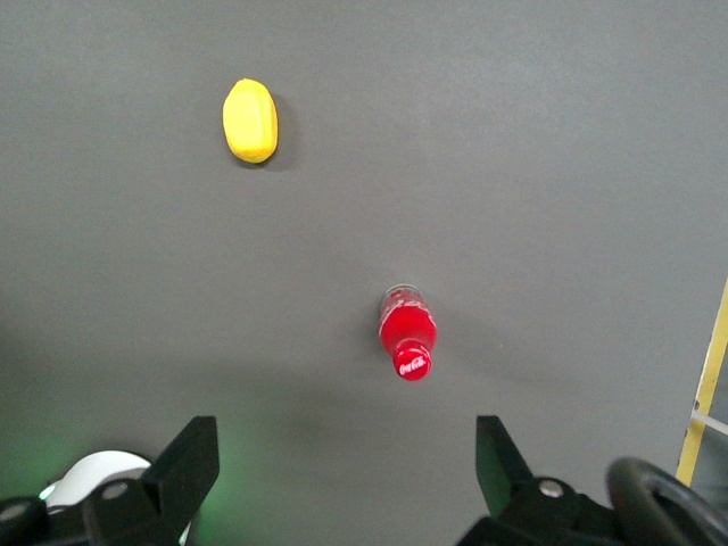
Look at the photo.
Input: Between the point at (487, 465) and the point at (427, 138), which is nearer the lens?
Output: Between the point at (427, 138) and the point at (487, 465), the one closer to the camera is the point at (487, 465).
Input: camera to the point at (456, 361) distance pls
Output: From the lens, the point at (456, 361) is about 51.3 centimetres away.
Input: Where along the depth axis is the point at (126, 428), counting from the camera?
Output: The point at (126, 428) sits 53.6 centimetres from the camera.
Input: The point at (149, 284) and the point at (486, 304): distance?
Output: distance from the point at (149, 284) to the point at (486, 304) is roughly 39.0 centimetres
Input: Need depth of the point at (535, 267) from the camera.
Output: The z-distance from the camera to the point at (535, 267) is 49.3 centimetres.
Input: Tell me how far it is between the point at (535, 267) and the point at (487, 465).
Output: The distance from the point at (535, 267) to the point at (487, 465) is 40.5 centimetres.
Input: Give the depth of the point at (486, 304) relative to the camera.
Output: The distance between the lens and the point at (486, 304) is 50.1 centimetres.
